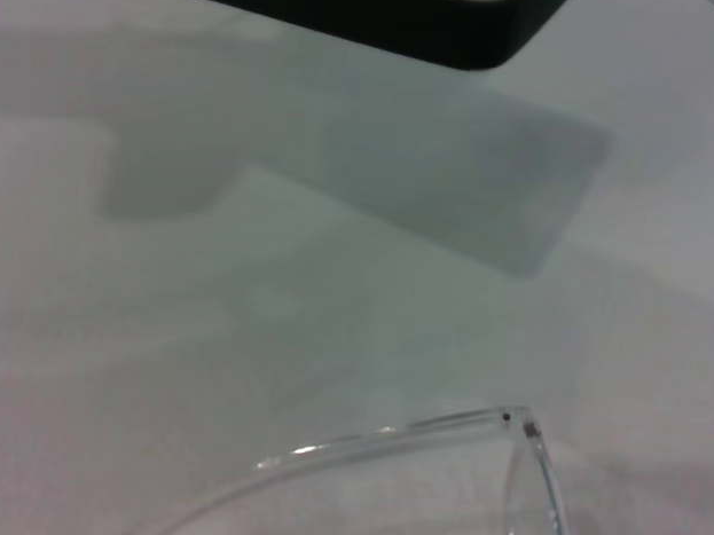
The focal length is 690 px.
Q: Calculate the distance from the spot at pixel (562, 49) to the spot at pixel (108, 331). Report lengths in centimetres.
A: 29cm
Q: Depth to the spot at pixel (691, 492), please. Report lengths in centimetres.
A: 26cm
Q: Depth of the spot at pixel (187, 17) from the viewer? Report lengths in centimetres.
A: 41cm
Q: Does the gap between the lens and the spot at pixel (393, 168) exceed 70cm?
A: No
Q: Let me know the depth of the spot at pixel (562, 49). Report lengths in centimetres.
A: 40cm
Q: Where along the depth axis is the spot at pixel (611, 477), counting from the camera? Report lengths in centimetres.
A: 26cm
